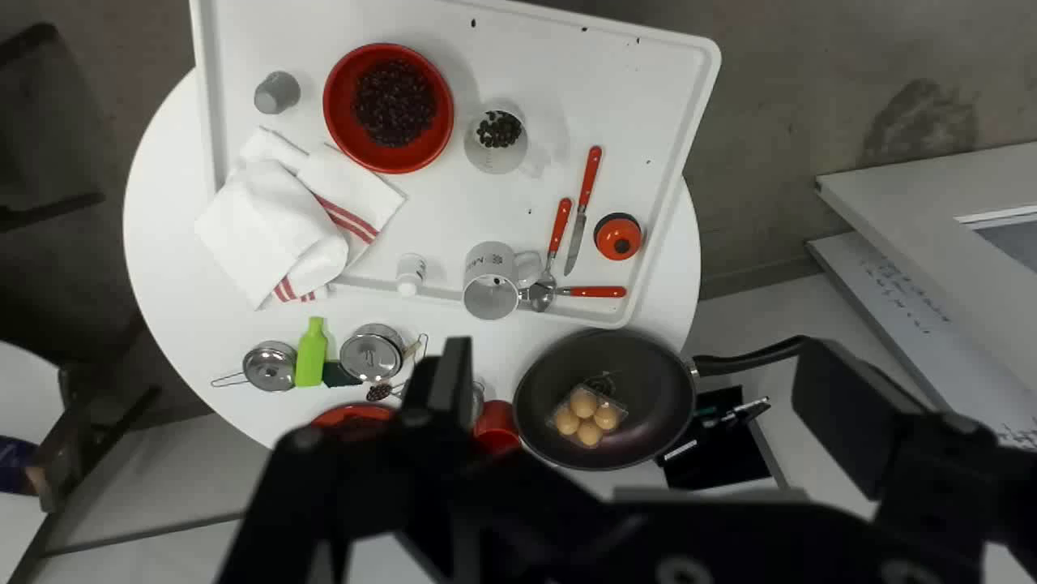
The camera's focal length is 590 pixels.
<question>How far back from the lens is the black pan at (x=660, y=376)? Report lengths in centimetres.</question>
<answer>103.5 centimetres</answer>
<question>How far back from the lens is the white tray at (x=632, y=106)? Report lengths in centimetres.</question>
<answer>79.8 centimetres</answer>
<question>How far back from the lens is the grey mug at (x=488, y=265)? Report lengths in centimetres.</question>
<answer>85.1 centimetres</answer>
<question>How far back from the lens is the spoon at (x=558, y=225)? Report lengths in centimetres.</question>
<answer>87.9 centimetres</answer>
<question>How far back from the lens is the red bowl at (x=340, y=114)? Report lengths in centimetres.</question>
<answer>76.2 centimetres</answer>
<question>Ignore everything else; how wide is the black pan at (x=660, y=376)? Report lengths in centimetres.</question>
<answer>31.1 centimetres</answer>
